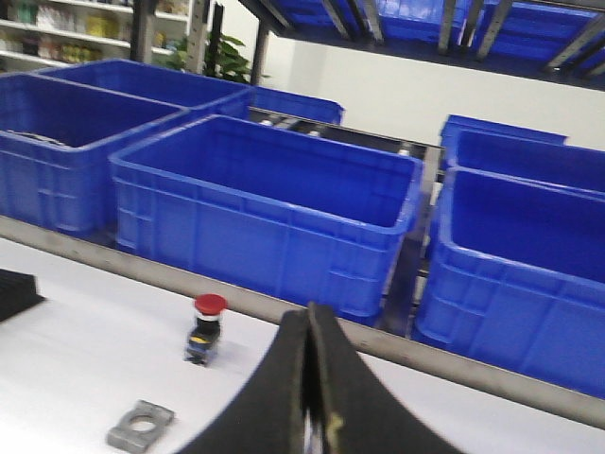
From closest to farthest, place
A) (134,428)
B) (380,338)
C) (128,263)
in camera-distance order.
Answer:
(134,428), (380,338), (128,263)

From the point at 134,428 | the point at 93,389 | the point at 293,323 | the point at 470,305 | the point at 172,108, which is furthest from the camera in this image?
the point at 172,108

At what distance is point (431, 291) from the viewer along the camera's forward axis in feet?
1.963

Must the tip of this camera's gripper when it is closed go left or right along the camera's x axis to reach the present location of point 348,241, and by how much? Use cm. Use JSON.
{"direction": "right", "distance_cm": 5.9}

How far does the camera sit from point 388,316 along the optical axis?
0.650m

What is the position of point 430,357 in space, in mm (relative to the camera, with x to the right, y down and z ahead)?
(170, 183, 607)

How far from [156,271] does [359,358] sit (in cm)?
65.0

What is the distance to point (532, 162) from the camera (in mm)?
1060

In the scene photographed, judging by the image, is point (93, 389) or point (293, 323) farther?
point (93, 389)

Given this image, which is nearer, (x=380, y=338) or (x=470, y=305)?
(x=470, y=305)

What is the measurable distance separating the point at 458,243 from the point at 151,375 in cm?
58.2

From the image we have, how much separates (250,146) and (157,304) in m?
0.384

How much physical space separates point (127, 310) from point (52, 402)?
0.179 metres

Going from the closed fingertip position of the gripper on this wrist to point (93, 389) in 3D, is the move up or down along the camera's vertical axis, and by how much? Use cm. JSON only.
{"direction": "down", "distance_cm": 14.5}

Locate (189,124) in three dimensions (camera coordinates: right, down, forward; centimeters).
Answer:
(-19.9, -16.6, 84.4)

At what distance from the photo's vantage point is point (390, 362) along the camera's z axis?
24.49 inches

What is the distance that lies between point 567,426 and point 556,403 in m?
0.028

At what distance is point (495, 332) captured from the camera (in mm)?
577

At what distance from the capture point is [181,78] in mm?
1258

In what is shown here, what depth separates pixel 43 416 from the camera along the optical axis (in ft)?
1.434

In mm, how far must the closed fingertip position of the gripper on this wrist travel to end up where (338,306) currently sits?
529

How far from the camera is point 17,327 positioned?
0.553 metres

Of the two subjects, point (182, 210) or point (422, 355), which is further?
point (182, 210)

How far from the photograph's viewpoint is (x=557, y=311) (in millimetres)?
539

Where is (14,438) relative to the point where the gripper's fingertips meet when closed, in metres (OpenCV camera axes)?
(-0.251, 0.161, 0.291)

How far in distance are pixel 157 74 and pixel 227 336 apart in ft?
2.993

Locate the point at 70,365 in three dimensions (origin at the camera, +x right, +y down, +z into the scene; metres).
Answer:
(-0.248, 0.161, 0.509)
